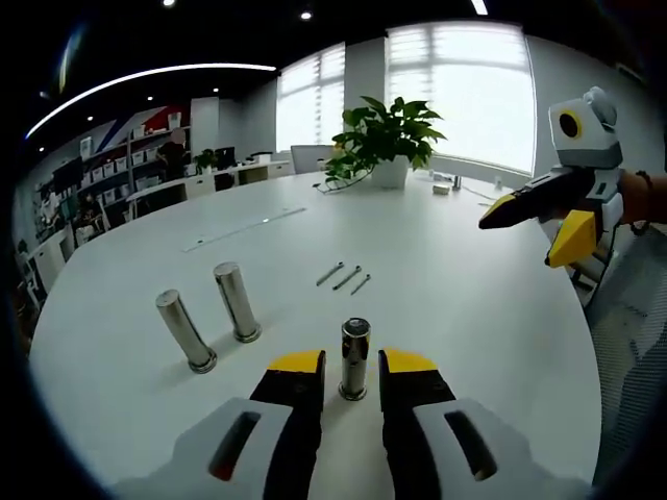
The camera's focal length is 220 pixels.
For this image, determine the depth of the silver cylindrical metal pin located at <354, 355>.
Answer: 9.9cm
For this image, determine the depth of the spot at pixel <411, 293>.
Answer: 22.6cm
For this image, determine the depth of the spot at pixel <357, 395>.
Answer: 12.1cm
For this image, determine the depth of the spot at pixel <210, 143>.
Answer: 397.3cm
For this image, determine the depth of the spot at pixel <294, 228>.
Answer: 39.3cm
